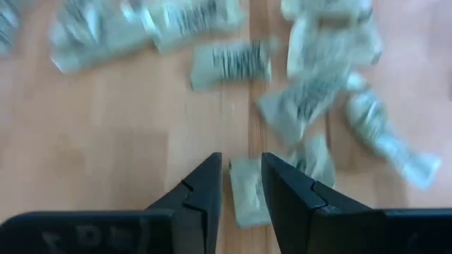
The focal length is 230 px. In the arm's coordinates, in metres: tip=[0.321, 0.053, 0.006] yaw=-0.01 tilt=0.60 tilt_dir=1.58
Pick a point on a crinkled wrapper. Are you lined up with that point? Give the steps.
Crinkled wrapper: at (328, 48)
Where the gripper would land, going straight down: (245, 166)
Gap right in the image: about 0.048 m
Gap up in the image: about 0.066 m
Image right, in the arm's axes = (cos(yaw), sin(yaw)) = (cos(-0.01), sin(-0.01)) = (1.000, -0.010)
Image up, in the arm's axes = (-sin(yaw), cos(yaw)) = (0.010, 1.000)
Move = gap right * image right + gap up * image up = 0.048 * (1.000, -0.010) + 0.066 * (0.010, 1.000) = (0.049, 0.066) m
New position = tip + move = (0.321, 0.053) + (0.049, 0.066) = (0.370, 0.119) m
Length of the move = sqrt(0.049^2 + 0.066^2) = 0.082 m
Lined up (within 0.02 m)? 0.082 >= 0.02, so no
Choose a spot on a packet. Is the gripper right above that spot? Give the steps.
Packet: at (417, 166)
Where the gripper would land, going straight down: (245, 166)
Gap right in the image: about 0.083 m
Gap up in the image: about 0.000 m
Image right, in the arm's axes = (cos(yaw), sin(yaw)) = (cos(-0.01), sin(-0.01)) = (1.000, -0.010)
Image up, in the arm's axes = (-sin(yaw), cos(yaw)) = (0.010, 1.000)
Move = gap right * image right + gap up * image up = 0.083 * (1.000, -0.010) + 0.000 * (0.010, 1.000) = (0.083, -0.001) m
New position = tip + move = (0.321, 0.053) + (0.083, -0.001) = (0.404, 0.052) m
Length of the move = sqrt(0.083^2 + (-0.001)^2) = 0.083 m
Lined up (within 0.02 m)? 0.083 >= 0.02, so no
